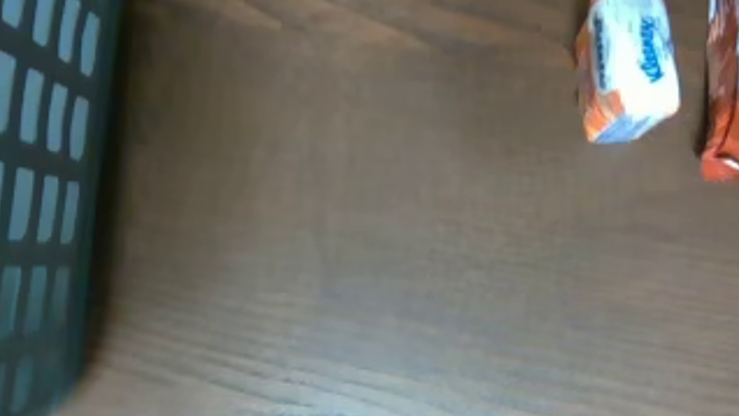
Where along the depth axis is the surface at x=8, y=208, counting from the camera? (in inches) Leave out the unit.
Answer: 11.0
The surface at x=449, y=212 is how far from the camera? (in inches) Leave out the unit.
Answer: 14.4
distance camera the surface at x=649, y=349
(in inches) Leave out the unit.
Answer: 13.7
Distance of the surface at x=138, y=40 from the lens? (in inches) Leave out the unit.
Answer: 15.5
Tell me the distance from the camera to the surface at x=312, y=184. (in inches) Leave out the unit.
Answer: 14.8
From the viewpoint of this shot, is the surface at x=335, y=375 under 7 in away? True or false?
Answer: False.
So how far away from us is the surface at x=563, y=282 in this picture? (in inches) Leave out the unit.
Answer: 14.0
